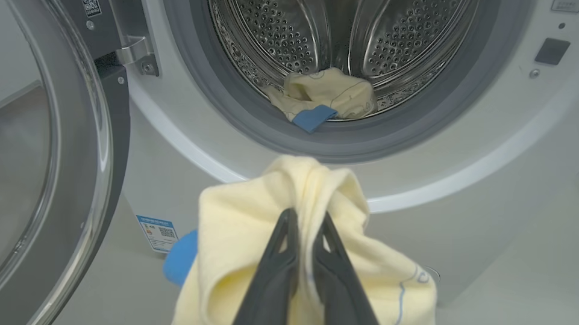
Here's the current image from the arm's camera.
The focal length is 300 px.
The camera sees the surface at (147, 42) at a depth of 31.3 cm.
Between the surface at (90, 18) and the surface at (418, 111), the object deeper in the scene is the surface at (418, 111).
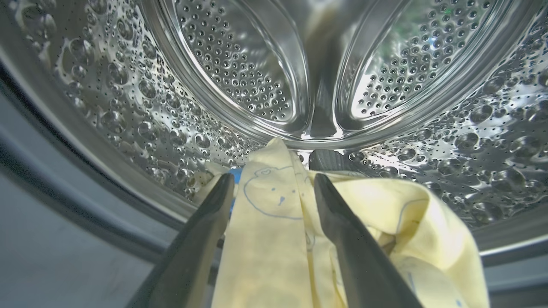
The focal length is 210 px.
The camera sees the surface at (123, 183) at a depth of 11.4 cm.
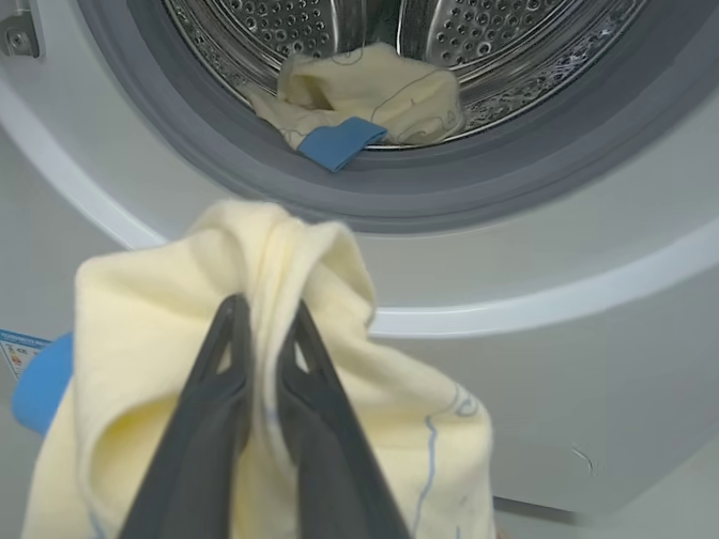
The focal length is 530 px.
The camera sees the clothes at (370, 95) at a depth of 36.8 cm.
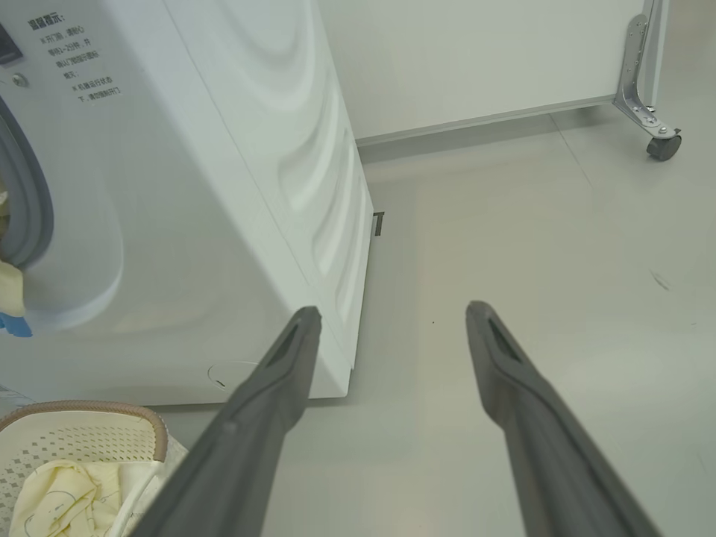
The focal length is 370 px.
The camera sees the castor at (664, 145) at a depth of 58.9 cm.
